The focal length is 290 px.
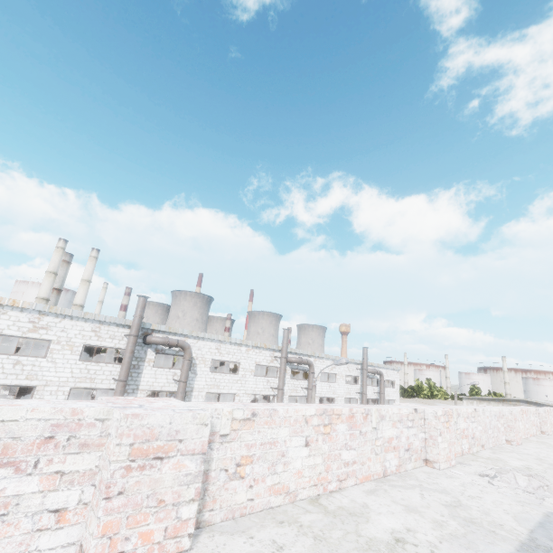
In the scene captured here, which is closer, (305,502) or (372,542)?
(372,542)

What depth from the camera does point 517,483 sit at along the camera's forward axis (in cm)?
385

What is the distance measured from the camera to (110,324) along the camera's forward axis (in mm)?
18949

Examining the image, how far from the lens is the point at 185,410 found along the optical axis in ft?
6.63

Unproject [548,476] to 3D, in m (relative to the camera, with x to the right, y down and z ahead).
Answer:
(4.25, 3.16, 4.52)

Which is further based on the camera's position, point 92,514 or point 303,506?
point 303,506

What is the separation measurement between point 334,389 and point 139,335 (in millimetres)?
22155

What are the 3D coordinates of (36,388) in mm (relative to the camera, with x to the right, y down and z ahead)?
(-13456, 6391, 16036)

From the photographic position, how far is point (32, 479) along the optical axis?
5.02 feet

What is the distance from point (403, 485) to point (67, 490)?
136 inches

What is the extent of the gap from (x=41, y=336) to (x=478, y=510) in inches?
817

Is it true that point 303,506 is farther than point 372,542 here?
Yes

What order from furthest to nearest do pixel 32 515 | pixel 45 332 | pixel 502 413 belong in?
pixel 45 332, pixel 502 413, pixel 32 515

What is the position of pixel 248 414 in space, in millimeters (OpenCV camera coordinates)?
(-238, 1196, 2467)

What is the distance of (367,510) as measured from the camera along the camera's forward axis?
265 centimetres

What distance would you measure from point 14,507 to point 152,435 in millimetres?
692

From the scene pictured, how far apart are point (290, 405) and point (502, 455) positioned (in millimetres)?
5490

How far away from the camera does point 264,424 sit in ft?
8.38

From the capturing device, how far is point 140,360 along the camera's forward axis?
19.8m

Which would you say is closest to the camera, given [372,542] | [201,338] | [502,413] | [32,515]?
[32,515]

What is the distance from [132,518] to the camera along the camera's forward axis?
163 centimetres

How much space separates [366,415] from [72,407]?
311 cm

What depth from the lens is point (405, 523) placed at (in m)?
2.48
